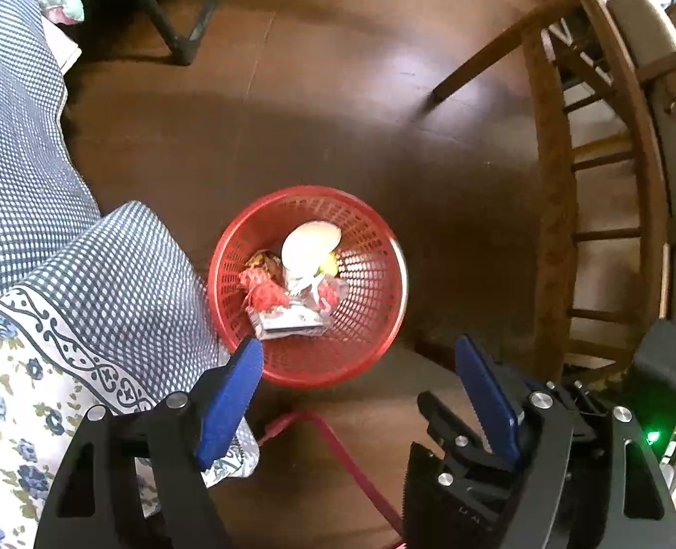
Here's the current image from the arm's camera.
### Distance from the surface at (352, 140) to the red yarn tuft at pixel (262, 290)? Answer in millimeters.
The Euclidean distance from the red yarn tuft at pixel (262, 290) to the surface at (352, 140) measures 312 millimeters.

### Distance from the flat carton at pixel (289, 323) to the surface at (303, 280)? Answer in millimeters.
The Euclidean distance from the surface at (303, 280) to the flat carton at pixel (289, 323) measures 57 millimeters.

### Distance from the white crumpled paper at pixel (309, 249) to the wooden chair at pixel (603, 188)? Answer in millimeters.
The Euclidean distance from the wooden chair at pixel (603, 188) to the white crumpled paper at pixel (309, 249) measures 1180 millimeters.

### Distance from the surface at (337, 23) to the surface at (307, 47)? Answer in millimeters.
The Euclidean distance from the surface at (307, 47) to the surface at (337, 23) measures 105 millimeters.

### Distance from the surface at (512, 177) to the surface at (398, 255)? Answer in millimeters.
The Euclidean distance from the surface at (398, 255) to the surface at (512, 177) measures 481 millimeters.

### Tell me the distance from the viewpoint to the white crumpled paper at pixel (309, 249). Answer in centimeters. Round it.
The camera sees the white crumpled paper at pixel (309, 249) at a depth of 36 centimeters.

